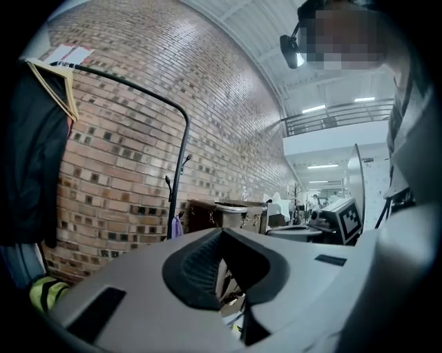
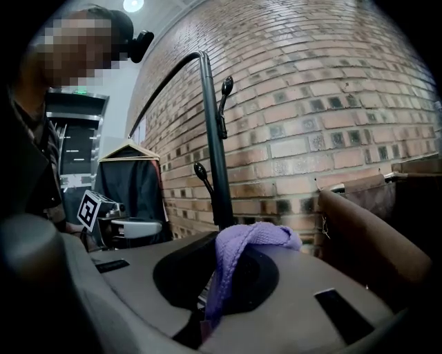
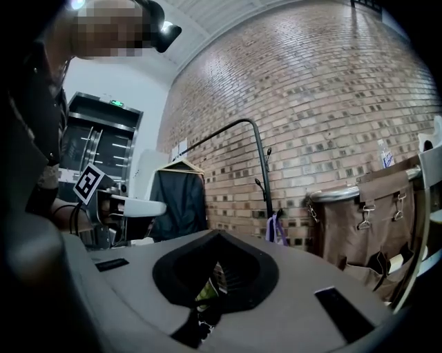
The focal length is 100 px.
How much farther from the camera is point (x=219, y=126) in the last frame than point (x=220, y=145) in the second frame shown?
876 millimeters.
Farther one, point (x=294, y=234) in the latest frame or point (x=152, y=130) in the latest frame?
Point (x=152, y=130) in the latest frame.
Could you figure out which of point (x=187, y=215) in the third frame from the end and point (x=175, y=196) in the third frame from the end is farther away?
Point (x=187, y=215) in the third frame from the end.
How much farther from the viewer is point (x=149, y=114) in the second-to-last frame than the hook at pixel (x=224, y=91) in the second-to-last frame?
718 millimeters.
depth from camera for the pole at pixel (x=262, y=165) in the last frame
483 millimeters.
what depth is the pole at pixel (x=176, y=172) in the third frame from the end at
474 millimeters.
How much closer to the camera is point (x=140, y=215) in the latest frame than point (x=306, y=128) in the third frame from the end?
2759 millimeters.
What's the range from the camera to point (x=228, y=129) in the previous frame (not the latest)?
403 millimeters.
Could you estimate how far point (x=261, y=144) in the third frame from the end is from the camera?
1745 millimeters.
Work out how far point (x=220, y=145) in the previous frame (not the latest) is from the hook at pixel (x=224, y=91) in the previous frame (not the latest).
100 millimeters.
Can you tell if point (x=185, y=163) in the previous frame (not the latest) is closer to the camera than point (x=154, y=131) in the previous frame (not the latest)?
Yes.
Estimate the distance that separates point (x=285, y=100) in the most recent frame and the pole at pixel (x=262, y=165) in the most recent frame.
628 millimeters.
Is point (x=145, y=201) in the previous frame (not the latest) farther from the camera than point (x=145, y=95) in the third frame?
No.
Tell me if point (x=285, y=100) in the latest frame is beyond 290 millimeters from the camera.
Yes.
